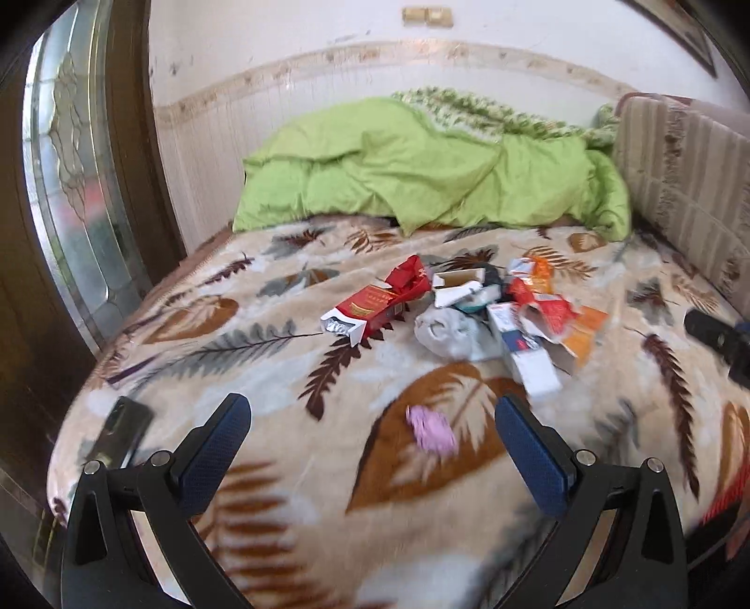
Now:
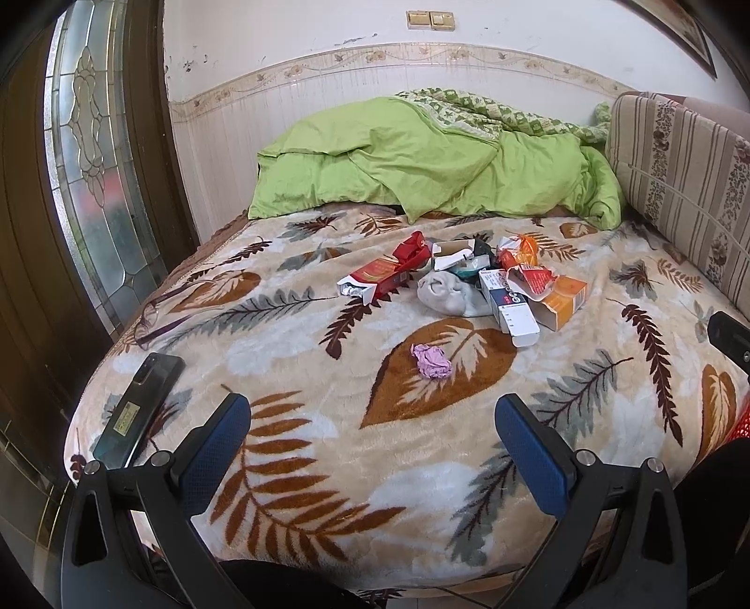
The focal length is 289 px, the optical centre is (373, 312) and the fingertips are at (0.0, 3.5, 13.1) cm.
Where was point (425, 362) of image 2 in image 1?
[423, 431]
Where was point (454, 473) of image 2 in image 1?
[454, 565]
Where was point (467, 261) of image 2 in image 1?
[474, 295]
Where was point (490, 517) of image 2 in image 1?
[491, 605]
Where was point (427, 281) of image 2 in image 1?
[426, 321]
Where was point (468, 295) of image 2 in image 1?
[474, 334]
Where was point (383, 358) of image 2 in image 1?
[373, 422]
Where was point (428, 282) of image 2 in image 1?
[427, 323]
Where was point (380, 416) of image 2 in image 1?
[369, 498]
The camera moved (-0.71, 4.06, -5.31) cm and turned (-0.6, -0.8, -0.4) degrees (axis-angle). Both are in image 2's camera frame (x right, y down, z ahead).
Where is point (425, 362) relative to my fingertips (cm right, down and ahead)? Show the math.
Match in image 1: (423, 431)
Lens distortion: too large to triangulate
Depth by eye: about 24.3 cm
Right of the camera = (x - centre x) * depth / focal length = (425 - 373) * 24.3 / 289 = 4.4 cm
Down from the camera = (y - centre y) * depth / focal length = (362 - 312) * 24.3 / 289 = 4.2 cm
From the fingertips = (right, down, depth) - fingertips = (4.4, 4.2, 24.3) - (0.0, 3.5, 13.1) = (4.4, 0.7, 11.2) cm
Is that point where the fingertips would close? no
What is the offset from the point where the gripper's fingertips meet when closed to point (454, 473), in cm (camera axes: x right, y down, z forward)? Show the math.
Match in image 1: (454, 565)
Lens distortion: too large to triangulate
Depth by eye: about 17.2 cm
Right of the camera: about 5.6 cm
Down from the camera: about 11.2 cm
From the fingertips = (right, down, depth) - fingertips = (5.6, 11.2, 17.2) - (0.0, 3.5, 13.1) = (5.6, 7.7, 4.1) cm
Is that point where the fingertips would close? no
